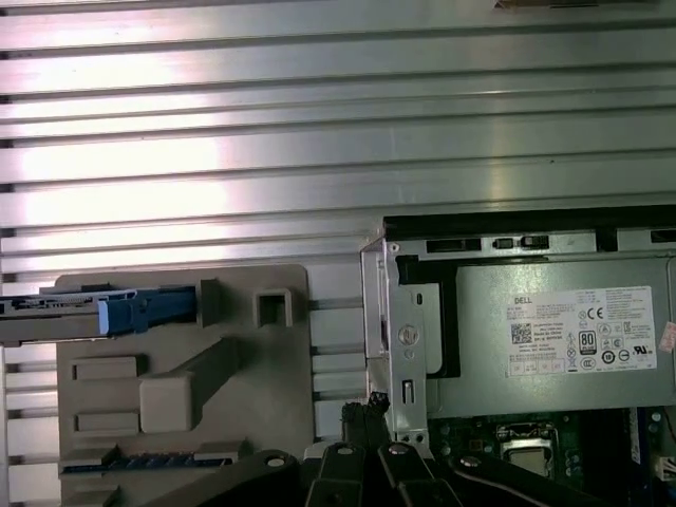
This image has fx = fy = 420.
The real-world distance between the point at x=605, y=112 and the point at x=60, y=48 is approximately 0.50 m.
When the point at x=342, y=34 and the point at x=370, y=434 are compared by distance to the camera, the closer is the point at x=370, y=434.
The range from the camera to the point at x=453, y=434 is 0.35 m.
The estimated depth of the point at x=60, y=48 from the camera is 0.37 m.
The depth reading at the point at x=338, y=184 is 0.37 m.
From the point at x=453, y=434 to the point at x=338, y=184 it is 0.23 m.
